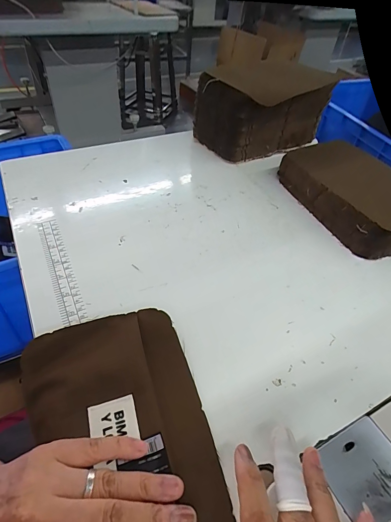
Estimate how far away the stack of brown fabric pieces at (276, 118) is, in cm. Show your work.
Endpoints: (195, 97), (331, 96)
True size ≈ 22.7 cm
Size in pixels = √((331 − 195)² + (97 − 96)²) = 136 px
Focal length ≈ 320 px
Distance from the camera = focal length × true size / size in pixels = 320 × 22.7 / 136 = 53.4 cm
